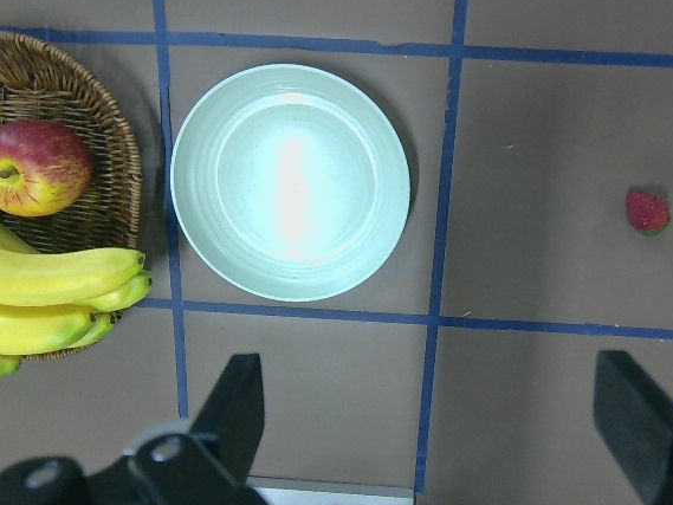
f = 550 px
**Question:** How far left or right of the fingertips is the strawberry @ (647, 212)?
a) 0.194 metres to the left
b) 0.194 metres to the right
**Answer:** b

**Question:** Measured only along the gripper's pointing direction, how far away from the fingertips is the strawberry @ (647, 212)?
a) 0.303 metres
b) 0.107 metres
c) 0.180 metres
**Answer:** a

